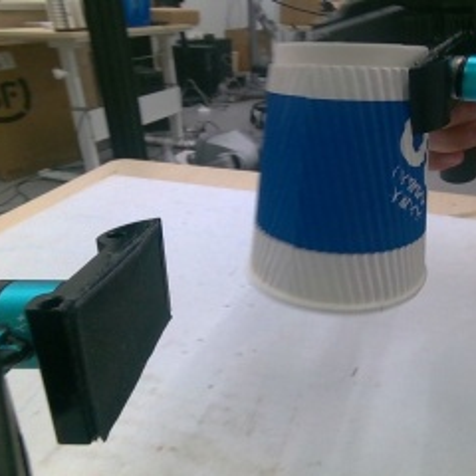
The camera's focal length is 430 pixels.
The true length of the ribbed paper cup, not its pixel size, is 0.088 m.
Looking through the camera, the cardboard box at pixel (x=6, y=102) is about 2.155 m away.
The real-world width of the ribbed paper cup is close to 0.058 m.
